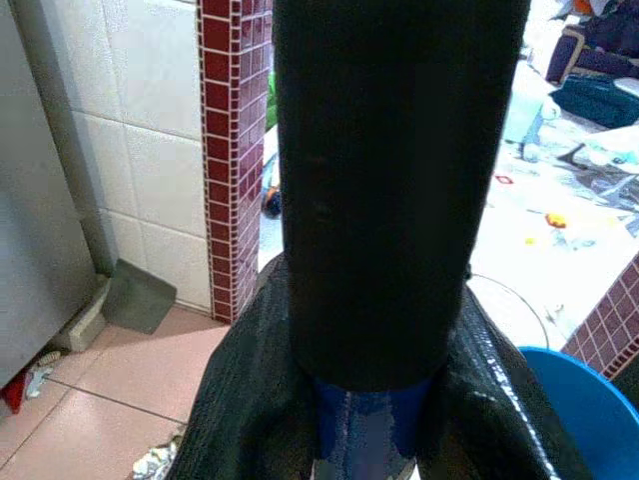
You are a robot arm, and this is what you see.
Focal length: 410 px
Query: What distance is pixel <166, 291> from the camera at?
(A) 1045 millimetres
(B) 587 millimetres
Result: (A) 1045 millimetres
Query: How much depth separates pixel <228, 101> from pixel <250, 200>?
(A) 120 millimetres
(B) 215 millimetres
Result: (B) 215 millimetres
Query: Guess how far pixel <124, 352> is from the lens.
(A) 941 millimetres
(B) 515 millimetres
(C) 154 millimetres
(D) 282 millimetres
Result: (A) 941 millimetres
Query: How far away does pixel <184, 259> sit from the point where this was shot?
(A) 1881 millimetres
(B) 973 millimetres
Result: (B) 973 millimetres
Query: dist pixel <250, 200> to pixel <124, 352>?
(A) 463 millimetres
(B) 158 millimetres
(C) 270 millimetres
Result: (A) 463 millimetres
